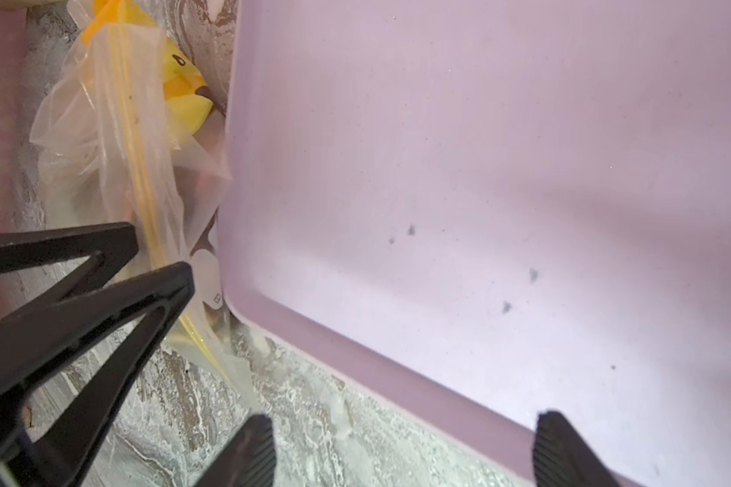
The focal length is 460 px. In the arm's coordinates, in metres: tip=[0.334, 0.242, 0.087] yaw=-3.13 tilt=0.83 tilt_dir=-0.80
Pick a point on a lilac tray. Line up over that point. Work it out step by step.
Lilac tray: pixel (646, 69)
Spot straight below the gripper: (531, 361)
Gap right in the image ~ 0.038 m
Gap up in the image ~ 0.085 m
Image right, in the arm's axes = (cos(yaw), sin(yaw)) = (cos(-3.13), sin(-3.13)) = (-1.000, -0.012)
Image up, in the arm's axes = (-sin(yaw), cos(yaw)) = (0.012, -1.000)
Move = gap right * image right + gap up * image up = 0.038 * (-1.000, -0.012) + 0.085 * (0.012, -1.000) = (-0.037, -0.085) m
Goal = tip + move = (0.334, 0.242) + (-0.037, -0.085) = (0.297, 0.157) m
Distance to move = sqrt((-0.037)**2 + (-0.085)**2) = 0.093 m
Lined up already (within 0.02 m)? 0.093 >= 0.02, so no
